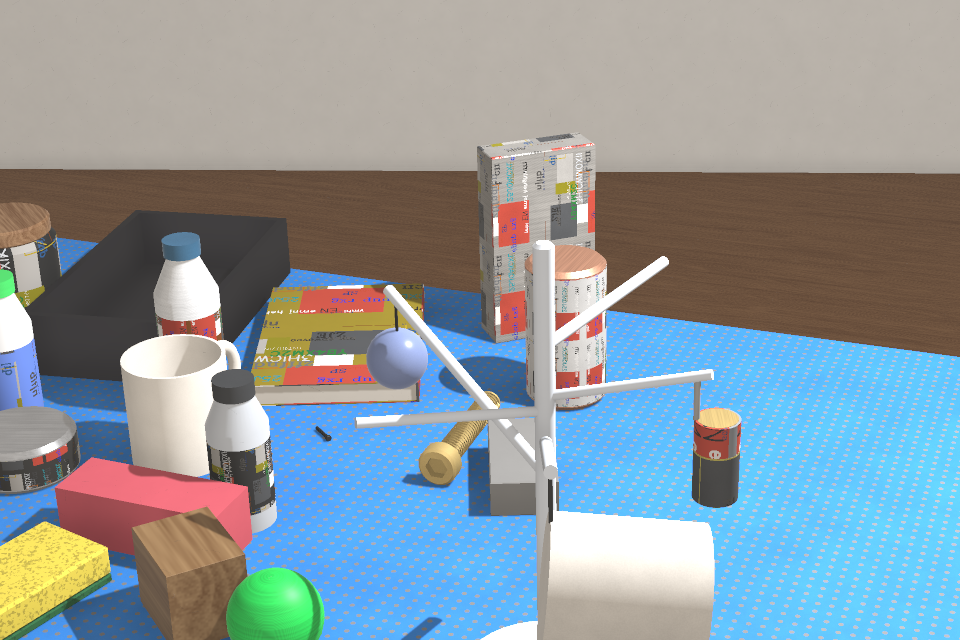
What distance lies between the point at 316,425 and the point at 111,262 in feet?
1.156

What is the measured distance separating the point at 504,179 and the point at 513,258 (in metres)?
0.074

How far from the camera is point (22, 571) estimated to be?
1.126 meters

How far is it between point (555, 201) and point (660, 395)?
197 millimetres

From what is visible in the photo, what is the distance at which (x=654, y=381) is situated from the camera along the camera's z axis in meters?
0.928

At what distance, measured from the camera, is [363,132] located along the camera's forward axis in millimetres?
4213

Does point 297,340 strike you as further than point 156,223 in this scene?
No

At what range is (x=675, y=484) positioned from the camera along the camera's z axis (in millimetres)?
1264

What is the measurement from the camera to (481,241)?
1489 mm

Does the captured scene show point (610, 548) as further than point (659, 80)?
No

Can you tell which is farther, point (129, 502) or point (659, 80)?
point (659, 80)

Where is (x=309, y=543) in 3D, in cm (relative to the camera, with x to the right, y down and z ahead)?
(-12.1, 15.9, 120.1)

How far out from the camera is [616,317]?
60.75 inches

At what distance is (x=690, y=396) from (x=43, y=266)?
0.581 meters

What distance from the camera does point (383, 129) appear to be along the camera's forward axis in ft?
13.798

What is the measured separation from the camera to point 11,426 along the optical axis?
1301mm

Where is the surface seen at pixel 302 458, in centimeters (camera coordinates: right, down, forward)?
(-13.8, 10.8, 131.5)

